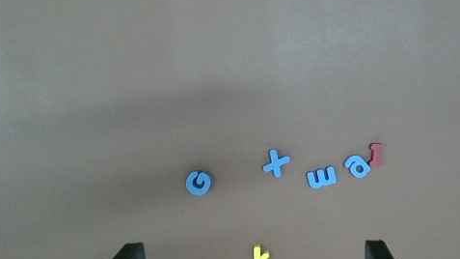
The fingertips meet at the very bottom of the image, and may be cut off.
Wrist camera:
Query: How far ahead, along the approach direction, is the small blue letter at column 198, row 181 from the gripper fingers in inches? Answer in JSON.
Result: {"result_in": 12.9}
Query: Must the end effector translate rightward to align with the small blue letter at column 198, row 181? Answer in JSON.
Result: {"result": false}
